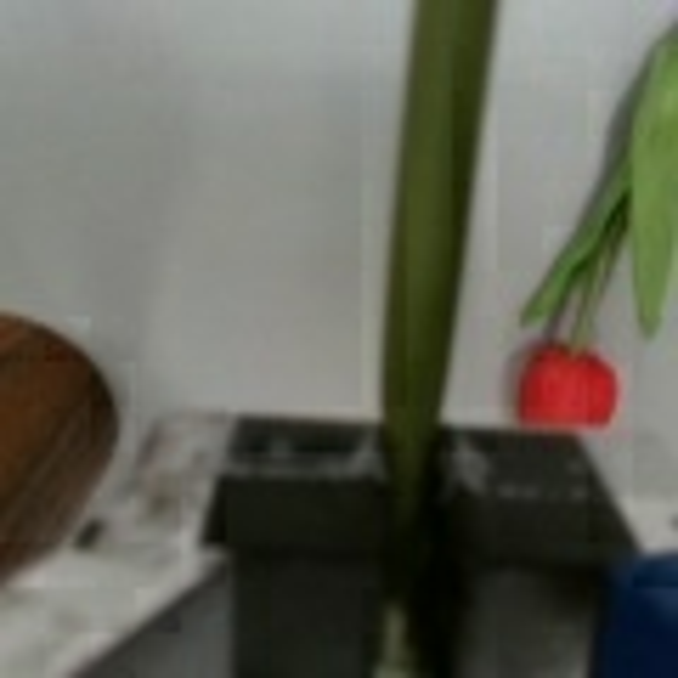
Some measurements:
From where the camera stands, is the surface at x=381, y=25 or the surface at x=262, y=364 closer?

the surface at x=381, y=25

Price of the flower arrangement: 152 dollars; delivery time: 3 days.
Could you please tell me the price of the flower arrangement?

It is 152 dollars.

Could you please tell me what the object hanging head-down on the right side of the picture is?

It is a red flower that looks like a tulip, with green leaves.

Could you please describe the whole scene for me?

A long green stem or leaf runs down the middle of a blurry photo, in front of a dark, box-like object. A red flower hangs head-down with its green leaves on the right, against a pale grey wall. A rounded brown object is partly visible on the left, beside a pale mottled surface, and something dark blue is in the lower right corner.

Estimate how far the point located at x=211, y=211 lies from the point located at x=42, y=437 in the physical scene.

approx. 9.6 cm

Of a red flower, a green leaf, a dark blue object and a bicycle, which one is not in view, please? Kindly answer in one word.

Bicycle

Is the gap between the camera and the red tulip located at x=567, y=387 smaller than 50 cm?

yes

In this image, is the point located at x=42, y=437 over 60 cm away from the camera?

no

